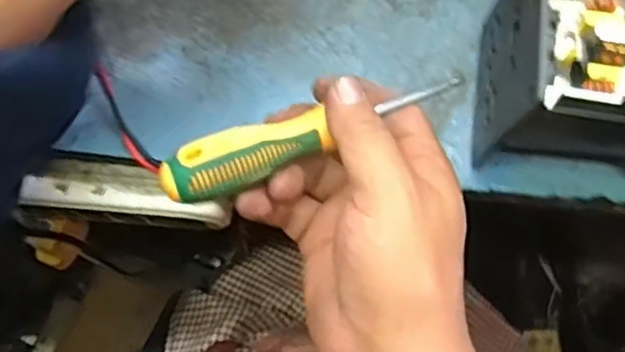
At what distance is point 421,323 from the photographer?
0.922 ft

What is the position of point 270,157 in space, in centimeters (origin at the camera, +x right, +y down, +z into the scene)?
(-1.9, -0.9, 31.8)

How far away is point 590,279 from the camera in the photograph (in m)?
1.080

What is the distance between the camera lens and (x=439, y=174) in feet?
1.022

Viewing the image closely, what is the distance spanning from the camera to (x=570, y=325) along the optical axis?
3.630 ft

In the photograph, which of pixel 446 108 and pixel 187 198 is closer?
pixel 187 198

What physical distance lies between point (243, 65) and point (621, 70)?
8.32 inches

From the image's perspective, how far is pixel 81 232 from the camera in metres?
0.524

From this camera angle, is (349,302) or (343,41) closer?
(349,302)

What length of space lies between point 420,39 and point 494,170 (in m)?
0.092

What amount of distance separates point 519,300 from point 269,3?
33.99 inches

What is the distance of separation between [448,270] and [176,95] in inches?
7.64

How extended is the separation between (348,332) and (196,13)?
22.0 centimetres

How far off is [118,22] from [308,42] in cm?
11.7

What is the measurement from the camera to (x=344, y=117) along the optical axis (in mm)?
309

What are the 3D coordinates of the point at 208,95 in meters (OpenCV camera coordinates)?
(-0.060, -0.047, 0.399)

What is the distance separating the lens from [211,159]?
12.20 inches

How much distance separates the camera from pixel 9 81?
0.900 feet

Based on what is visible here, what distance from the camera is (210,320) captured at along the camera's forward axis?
0.551m

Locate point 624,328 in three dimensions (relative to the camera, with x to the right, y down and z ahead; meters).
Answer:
(0.498, 0.241, 1.075)
